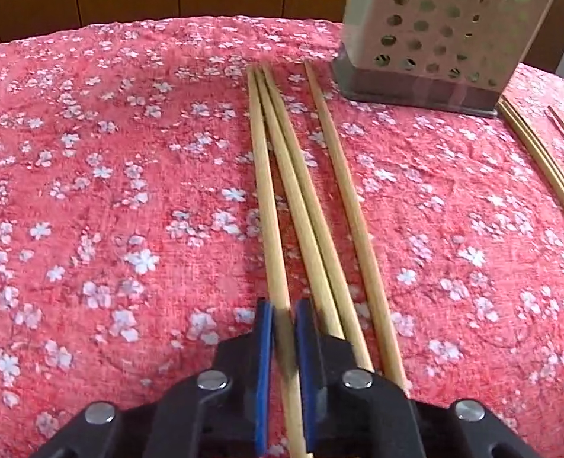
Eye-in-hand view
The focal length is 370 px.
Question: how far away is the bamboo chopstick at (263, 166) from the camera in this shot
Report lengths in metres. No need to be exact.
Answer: 0.18 m

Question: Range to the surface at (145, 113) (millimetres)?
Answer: 203 mm

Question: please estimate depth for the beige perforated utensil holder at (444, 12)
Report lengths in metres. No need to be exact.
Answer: 0.18 m

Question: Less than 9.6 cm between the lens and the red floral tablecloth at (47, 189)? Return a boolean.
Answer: false

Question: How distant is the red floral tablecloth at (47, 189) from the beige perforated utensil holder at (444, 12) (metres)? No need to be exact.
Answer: 0.25 m

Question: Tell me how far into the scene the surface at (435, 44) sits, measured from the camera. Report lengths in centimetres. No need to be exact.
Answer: 20 cm

